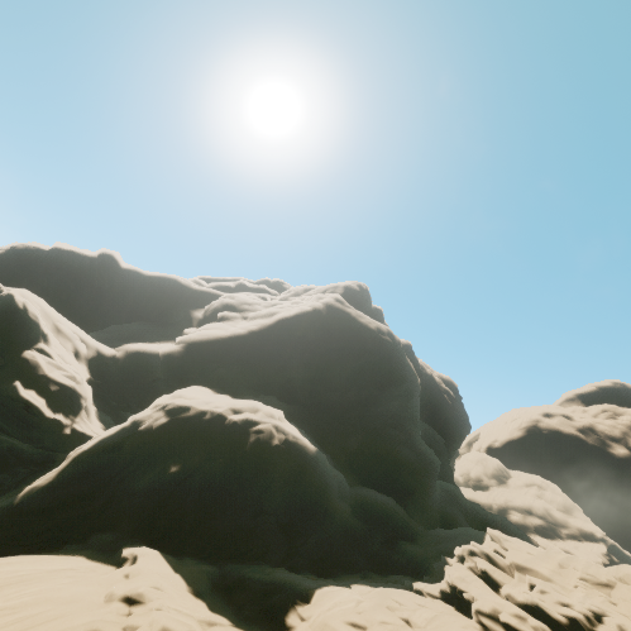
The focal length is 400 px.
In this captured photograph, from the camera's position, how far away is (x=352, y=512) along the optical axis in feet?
74.8

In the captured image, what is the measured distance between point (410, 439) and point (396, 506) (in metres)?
9.36

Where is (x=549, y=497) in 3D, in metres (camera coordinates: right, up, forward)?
(43.97, -34.32, 72.39)

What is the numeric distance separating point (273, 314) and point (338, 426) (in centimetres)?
1166

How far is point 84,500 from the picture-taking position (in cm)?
1646

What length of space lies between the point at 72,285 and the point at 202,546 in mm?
36503

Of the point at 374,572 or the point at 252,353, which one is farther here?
the point at 252,353

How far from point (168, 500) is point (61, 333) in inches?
562

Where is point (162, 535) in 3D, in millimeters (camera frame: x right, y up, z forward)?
(-5851, -8564, 15829)

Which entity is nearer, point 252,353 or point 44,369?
point 44,369

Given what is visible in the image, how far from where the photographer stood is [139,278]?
4474cm

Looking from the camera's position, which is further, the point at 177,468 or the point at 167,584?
the point at 177,468

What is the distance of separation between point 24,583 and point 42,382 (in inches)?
372

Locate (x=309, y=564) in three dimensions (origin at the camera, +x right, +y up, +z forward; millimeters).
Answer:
(-234, -11715, 18696)

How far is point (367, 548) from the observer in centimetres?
2209

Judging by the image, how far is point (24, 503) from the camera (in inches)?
610

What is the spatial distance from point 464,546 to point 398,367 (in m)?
21.4

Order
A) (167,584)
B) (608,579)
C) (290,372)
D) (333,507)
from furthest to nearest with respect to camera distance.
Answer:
1. (290,372)
2. (333,507)
3. (608,579)
4. (167,584)

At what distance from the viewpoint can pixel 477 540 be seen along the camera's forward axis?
2051 centimetres

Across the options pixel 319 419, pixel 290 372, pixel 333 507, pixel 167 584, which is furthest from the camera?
pixel 290 372

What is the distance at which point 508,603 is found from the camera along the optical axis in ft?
41.0

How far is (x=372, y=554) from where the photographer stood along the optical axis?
871 inches

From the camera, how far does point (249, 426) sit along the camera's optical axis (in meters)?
19.6
